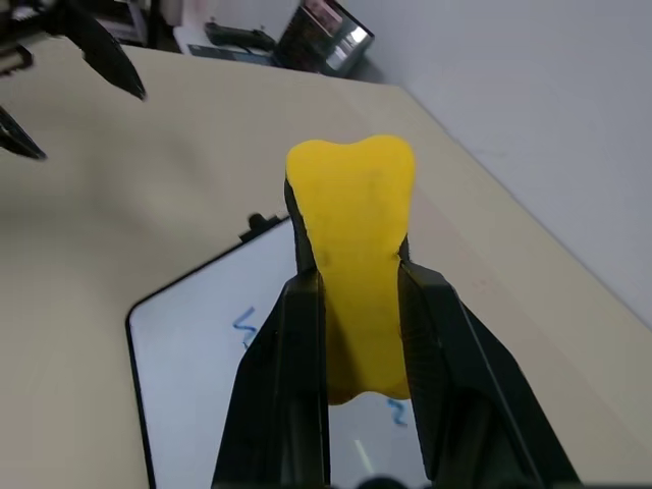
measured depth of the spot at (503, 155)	69.1cm
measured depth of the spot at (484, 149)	71.8cm
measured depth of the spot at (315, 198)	10.2cm
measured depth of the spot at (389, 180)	10.4cm
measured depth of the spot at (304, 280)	8.6cm
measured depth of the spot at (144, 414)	25.5cm
